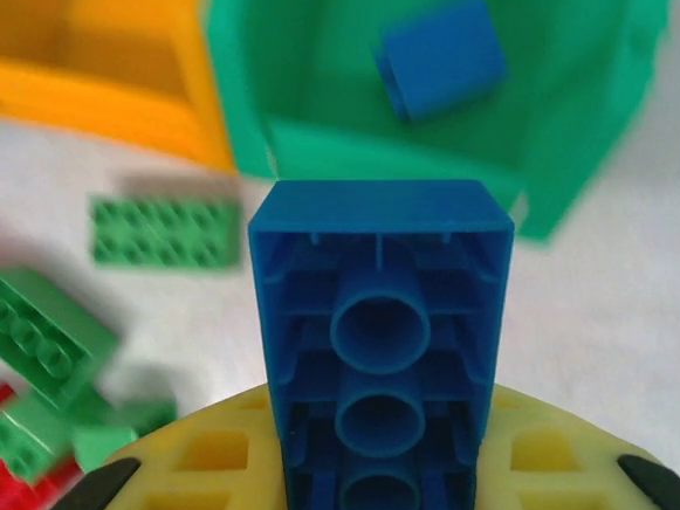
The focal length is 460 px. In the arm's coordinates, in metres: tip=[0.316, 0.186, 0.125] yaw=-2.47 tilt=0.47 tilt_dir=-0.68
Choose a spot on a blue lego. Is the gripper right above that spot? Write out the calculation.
Blue lego: pixel (380, 326)
Going straight down, the gripper lands at: (376, 407)
Gap right in the image ≈ 0.004 m
Gap up in the image ≈ 0.021 m
Image right, in the arm's axes = (cos(yaw), sin(yaw)) = (cos(-2.47), sin(-2.47)) = (-0.783, -0.622)
Image up, in the arm's axes = (-sin(yaw), cos(yaw)) = (0.622, -0.783)
Move = gap right * image right + gap up * image up = 0.004 * (-0.783, -0.622) + 0.021 * (0.622, -0.783) = (0.010, -0.019) m
Target = tip + move = (0.316, 0.186) + (0.010, -0.019) = (0.326, 0.167) m
Length of the move = sqrt(0.010^2 + (-0.019)^2) = 0.021 m
Lined up (within 0.02 m)? 0.021 >= 0.02, so no
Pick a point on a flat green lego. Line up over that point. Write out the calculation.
Flat green lego: pixel (164, 233)
Going straight down, the gripper lands at: (376, 407)
Gap right in the image ≈ -0.100 m
Gap up in the image ≈ 0.036 m
Image right, in the arm's axes = (cos(yaw), sin(yaw)) = (cos(-2.47), sin(-2.47)) = (-0.783, -0.622)
Image up, in the arm's axes = (-sin(yaw), cos(yaw)) = (0.622, -0.783)
Move = gap right * image right + gap up * image up = -0.100 * (-0.783, -0.622) + 0.036 * (0.622, -0.783) = (0.101, 0.034) m
Target = tip + move = (0.316, 0.186) + (0.101, 0.034) = (0.417, 0.220) m
Length of the move = sqrt(0.101^2 + 0.034^2) = 0.107 m
Already lined up (within 0.02 m)? 0.107 >= 0.02, so no
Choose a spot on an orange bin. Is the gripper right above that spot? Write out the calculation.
Orange bin: pixel (105, 57)
Going straight down, the gripper lands at: (376, 407)
Gap right in the image ≈ -0.136 m
Gap up in the image ≈ 0.118 m
Image right, in the arm's axes = (cos(yaw), sin(yaw)) = (cos(-2.47), sin(-2.47)) = (-0.783, -0.622)
Image up, in the arm's axes = (-sin(yaw), cos(yaw)) = (0.622, -0.783)
Move = gap right * image right + gap up * image up = -0.136 * (-0.783, -0.622) + 0.118 * (0.622, -0.783) = (0.180, -0.008) m
Target = tip + move = (0.316, 0.186) + (0.180, -0.008) = (0.496, 0.178) m
Length of the move = sqrt(0.180^2 + (-0.008)^2) = 0.180 m
Lined up (within 0.02 m)? 0.180 >= 0.02, so no
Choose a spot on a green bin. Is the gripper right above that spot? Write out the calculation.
Green bin: pixel (304, 92)
Going straight down, the gripper lands at: (376, 407)
Gap right in the image ≈ -0.040 m
Gap up in the image ≈ 0.096 m
Image right, in the arm's axes = (cos(yaw), sin(yaw)) = (cos(-2.47), sin(-2.47)) = (-0.783, -0.622)
Image up, in the arm's axes = (-sin(yaw), cos(yaw)) = (0.622, -0.783)
Move = gap right * image right + gap up * image up = -0.040 * (-0.783, -0.622) + 0.096 * (0.622, -0.783) = (0.091, -0.050) m
Target = tip + move = (0.316, 0.186) + (0.091, -0.050) = (0.407, 0.136) m
Length of the move = sqrt(0.091^2 + (-0.050)^2) = 0.104 m
Lined up (within 0.02 m)? 0.104 >= 0.02, so no
